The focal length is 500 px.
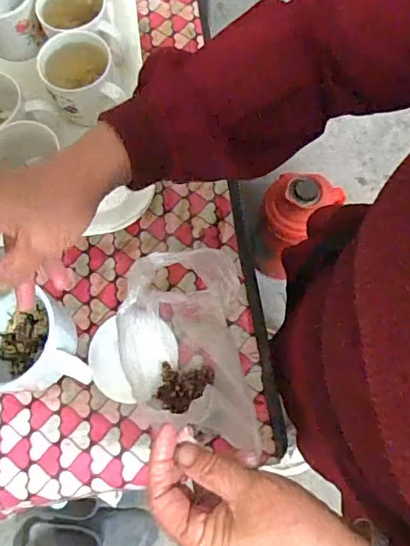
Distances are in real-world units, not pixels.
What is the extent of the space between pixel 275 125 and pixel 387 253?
0.156 metres

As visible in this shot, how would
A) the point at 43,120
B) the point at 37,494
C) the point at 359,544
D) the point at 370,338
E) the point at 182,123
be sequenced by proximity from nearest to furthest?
the point at 370,338
the point at 359,544
the point at 182,123
the point at 37,494
the point at 43,120

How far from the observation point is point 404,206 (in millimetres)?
241

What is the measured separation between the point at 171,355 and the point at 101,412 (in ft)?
0.278

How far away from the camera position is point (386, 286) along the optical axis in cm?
24.7

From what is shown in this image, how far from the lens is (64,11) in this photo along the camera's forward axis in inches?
20.59

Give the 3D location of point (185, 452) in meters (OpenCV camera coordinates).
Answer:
(-0.013, 0.113, 0.332)

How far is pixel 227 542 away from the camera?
29.5 cm

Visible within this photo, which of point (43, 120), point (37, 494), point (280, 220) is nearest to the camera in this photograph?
point (37, 494)

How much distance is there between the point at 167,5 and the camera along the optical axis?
0.609 meters

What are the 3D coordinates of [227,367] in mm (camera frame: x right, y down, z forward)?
(18, 75, 413)

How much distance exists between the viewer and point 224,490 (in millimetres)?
313

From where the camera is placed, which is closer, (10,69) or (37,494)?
(37,494)

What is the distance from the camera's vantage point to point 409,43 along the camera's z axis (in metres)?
0.309

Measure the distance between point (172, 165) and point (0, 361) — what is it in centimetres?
26.8

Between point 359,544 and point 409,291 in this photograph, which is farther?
point 359,544

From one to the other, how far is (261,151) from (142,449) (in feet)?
0.960

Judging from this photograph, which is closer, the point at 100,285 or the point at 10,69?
the point at 100,285

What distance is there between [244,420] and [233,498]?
0.254 ft

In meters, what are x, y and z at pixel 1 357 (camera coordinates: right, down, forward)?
(-0.198, 0.081, 0.493)

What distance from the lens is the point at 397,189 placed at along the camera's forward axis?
248 mm

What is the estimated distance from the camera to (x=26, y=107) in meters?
0.507

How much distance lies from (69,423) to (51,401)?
0.027 metres
